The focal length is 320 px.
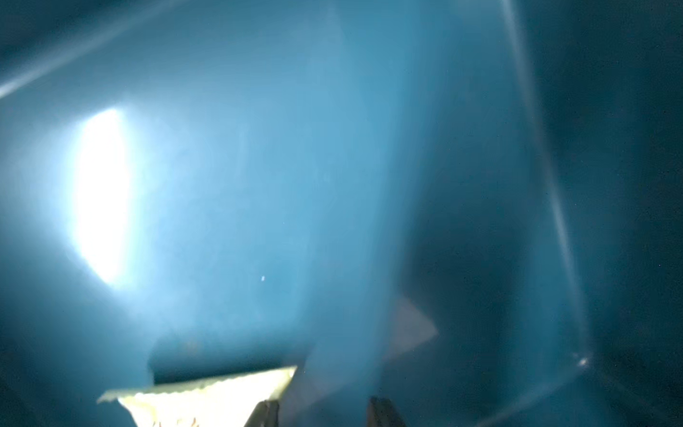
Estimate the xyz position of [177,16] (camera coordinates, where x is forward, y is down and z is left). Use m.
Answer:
(0.091, -0.051, 0.046)

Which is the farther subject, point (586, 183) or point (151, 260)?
point (586, 183)

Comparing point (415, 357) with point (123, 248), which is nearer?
point (123, 248)

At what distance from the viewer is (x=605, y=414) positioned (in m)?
0.13

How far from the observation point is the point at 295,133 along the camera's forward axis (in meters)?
0.10

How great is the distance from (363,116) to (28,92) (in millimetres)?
96

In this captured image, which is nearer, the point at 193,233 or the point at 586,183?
the point at 193,233

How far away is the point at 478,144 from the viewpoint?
11.9 cm

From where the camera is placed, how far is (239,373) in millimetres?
109

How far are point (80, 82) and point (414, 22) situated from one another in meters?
0.10

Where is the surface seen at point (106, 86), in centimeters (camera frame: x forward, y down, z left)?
(8.8, -3.3, 6.7)

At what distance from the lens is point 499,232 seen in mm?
124

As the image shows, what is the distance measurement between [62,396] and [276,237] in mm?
86

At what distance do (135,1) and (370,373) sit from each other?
0.13 meters

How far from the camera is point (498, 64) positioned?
0.391 ft

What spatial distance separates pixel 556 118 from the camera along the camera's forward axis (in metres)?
0.12

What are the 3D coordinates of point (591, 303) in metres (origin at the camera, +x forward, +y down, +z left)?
(0.137, 0.035, -0.100)

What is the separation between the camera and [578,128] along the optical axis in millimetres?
115

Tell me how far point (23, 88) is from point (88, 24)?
2.4 centimetres

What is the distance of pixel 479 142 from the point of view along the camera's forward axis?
4.68 inches

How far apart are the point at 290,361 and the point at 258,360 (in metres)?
0.01
